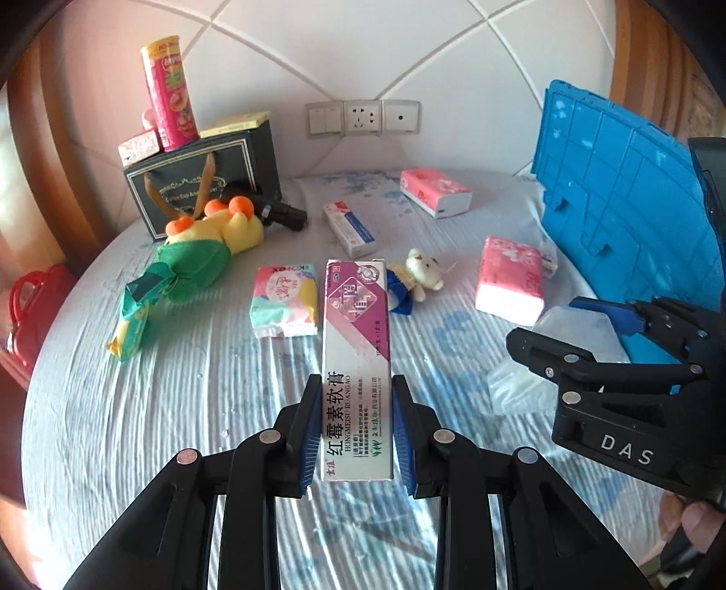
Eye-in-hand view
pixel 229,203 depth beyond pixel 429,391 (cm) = 10.7
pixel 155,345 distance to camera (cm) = 29.9
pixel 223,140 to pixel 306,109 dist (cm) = 23.5
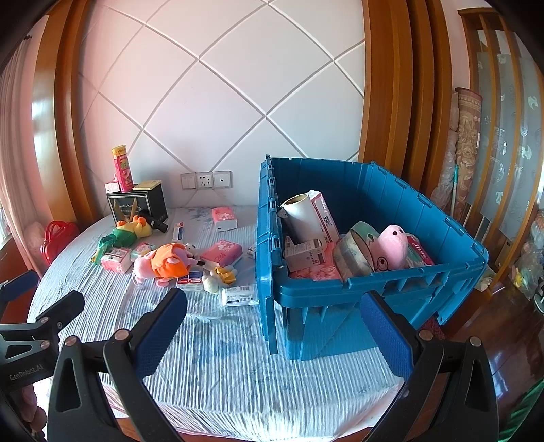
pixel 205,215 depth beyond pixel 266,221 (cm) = 61.7
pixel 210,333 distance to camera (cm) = 43.4
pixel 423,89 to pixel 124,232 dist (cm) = 135.3
